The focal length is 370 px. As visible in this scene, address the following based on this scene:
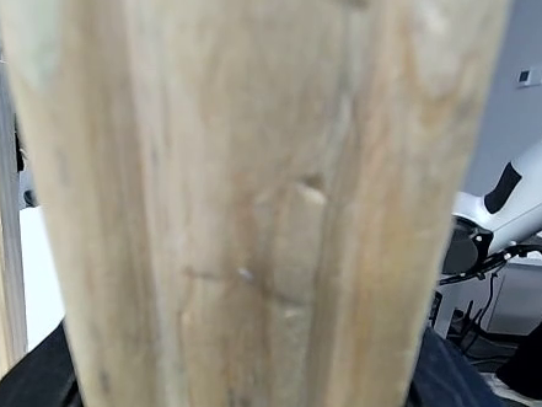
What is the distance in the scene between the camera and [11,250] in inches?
7.41

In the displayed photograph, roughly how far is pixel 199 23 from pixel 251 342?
0.040 meters

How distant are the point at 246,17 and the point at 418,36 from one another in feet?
0.057

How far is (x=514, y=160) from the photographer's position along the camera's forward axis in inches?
13.96

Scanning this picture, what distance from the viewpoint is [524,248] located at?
36.3 centimetres

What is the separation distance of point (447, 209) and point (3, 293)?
0.214 meters

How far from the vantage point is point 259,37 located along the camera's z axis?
0.128 feet

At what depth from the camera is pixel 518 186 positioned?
0.345 meters

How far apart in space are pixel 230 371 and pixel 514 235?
376 millimetres

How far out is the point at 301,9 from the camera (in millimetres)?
38

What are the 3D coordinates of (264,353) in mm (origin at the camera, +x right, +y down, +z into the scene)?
(-1, 22, 52)

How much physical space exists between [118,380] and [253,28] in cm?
5.0

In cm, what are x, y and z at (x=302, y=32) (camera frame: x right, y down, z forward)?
(0.3, -1.7, 3.9)

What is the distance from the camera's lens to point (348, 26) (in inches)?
1.54

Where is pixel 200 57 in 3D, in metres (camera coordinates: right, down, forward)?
(-0.007, -0.015, 0.039)

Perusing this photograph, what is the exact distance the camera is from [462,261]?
36.1 cm

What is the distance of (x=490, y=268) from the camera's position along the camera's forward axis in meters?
0.367

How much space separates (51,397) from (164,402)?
0.017 metres
